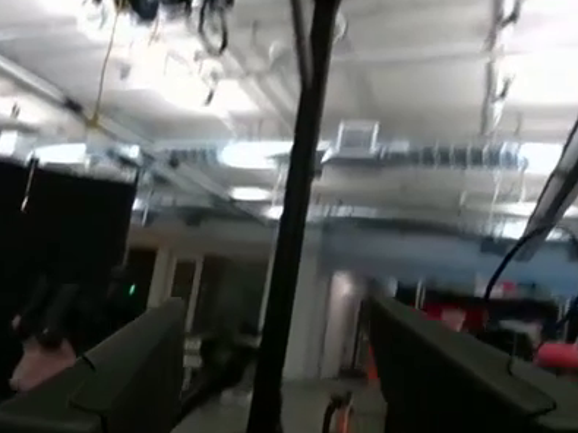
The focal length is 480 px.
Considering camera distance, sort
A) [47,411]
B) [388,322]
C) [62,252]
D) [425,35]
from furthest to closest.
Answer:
[425,35], [62,252], [388,322], [47,411]

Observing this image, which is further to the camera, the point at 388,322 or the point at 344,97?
the point at 344,97

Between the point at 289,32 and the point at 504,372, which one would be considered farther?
the point at 289,32

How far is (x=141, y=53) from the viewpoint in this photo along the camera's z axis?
3.62 meters

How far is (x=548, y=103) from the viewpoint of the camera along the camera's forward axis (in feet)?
11.63

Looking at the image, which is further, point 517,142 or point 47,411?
point 517,142

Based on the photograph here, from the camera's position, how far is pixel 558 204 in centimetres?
342.9

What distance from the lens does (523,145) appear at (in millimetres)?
3949

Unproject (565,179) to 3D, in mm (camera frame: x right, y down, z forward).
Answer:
(1602, -213, 2990)

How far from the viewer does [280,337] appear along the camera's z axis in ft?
2.49

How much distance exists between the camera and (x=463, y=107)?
150.21 inches

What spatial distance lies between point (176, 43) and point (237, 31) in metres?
0.48

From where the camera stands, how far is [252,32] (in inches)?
130.77

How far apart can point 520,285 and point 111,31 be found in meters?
3.95

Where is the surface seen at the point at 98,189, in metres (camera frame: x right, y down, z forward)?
(-0.904, -0.129, 2.164)

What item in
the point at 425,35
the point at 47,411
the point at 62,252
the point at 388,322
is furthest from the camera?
the point at 425,35

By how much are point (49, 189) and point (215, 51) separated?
5.712 feet

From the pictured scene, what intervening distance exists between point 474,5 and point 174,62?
210.3 cm

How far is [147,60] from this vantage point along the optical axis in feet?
12.07

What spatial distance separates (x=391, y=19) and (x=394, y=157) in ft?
4.72

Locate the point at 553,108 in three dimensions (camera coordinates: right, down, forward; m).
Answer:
(1.838, -0.749, 3.594)

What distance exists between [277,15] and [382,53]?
751 mm

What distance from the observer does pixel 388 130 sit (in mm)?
4240
